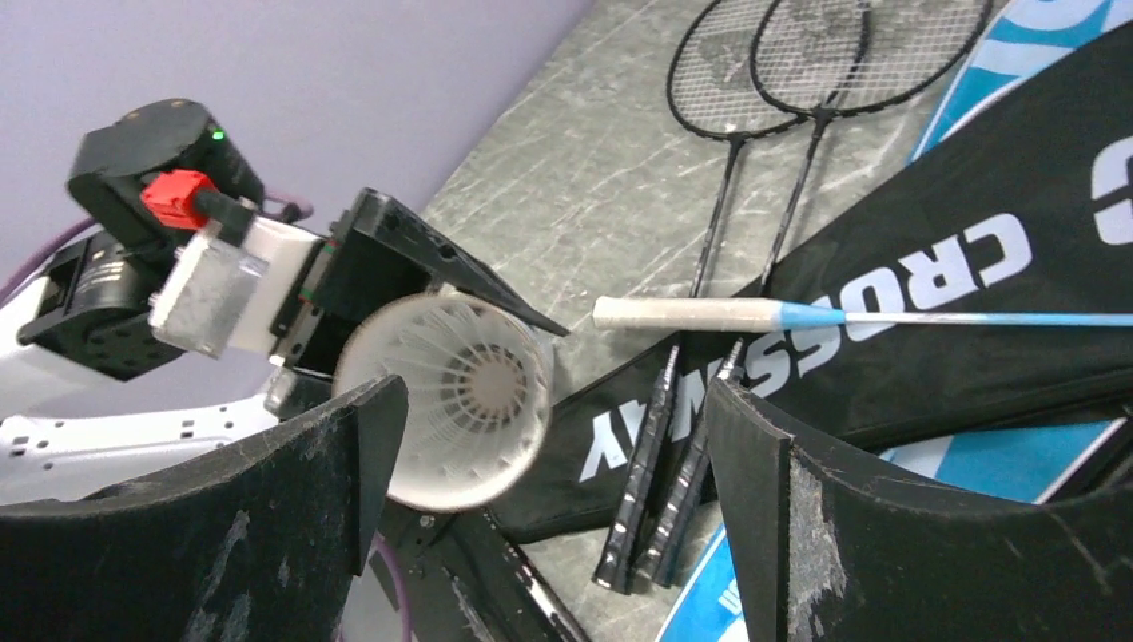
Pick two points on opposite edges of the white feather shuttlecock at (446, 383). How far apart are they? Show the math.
True size: about 6.5 cm
Endpoints: (398, 300), (507, 489)
Apparent size = sqrt((507 - 398)^2 + (489 - 300)^2) = 218 px
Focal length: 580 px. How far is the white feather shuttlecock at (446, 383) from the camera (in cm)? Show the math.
Depth = focal length * true size / apparent size = 580 * 6.5 / 218 = 17.3 cm
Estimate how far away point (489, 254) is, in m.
0.677
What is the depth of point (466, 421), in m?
0.187
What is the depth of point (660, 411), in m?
0.467
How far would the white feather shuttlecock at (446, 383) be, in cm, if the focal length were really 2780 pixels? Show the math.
Depth = focal length * true size / apparent size = 2780 * 6.5 / 218 = 82.9 cm
